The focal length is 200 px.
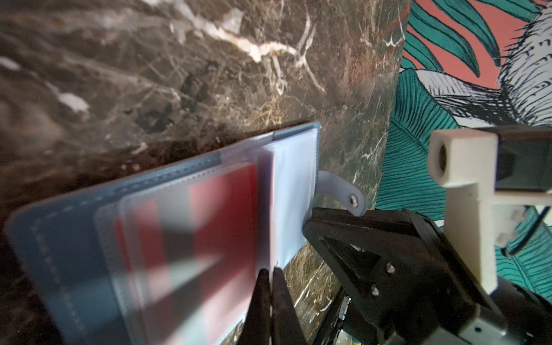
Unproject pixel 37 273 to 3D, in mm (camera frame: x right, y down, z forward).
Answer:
(-60, 24, 48)

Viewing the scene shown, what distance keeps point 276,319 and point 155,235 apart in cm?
4.9

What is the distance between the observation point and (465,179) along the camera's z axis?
118mm

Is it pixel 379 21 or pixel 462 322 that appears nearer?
pixel 462 322

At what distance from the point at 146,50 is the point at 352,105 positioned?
8.49 inches

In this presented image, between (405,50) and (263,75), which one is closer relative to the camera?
(263,75)

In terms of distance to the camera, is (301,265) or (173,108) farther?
(301,265)

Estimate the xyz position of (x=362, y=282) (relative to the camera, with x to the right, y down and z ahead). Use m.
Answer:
(0.067, 0.079, 0.158)

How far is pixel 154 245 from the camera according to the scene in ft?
0.22

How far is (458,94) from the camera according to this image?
432mm

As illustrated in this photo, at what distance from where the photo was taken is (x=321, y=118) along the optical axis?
0.17 meters

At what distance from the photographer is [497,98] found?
15.74 inches

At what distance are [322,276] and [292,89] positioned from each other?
23.6 cm

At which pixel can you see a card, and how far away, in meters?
(213, 216), 0.087 meters

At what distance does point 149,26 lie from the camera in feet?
0.20

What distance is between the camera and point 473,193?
0.12 meters

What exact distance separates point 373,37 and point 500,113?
36.7 centimetres

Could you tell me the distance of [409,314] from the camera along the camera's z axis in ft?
0.45
